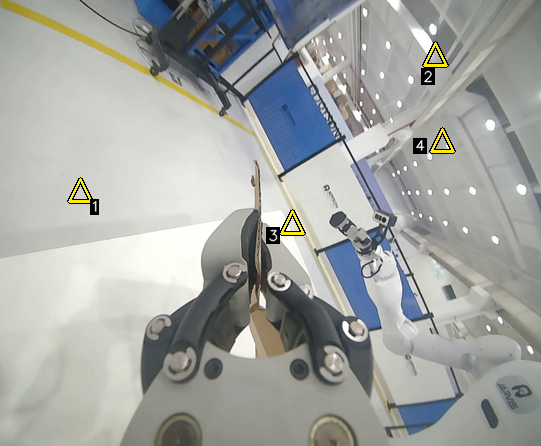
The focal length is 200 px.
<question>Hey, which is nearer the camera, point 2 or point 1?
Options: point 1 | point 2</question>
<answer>point 1</answer>
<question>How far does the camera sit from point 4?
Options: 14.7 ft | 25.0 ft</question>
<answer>14.7 ft</answer>
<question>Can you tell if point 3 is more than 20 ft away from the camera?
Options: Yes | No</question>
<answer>No</answer>
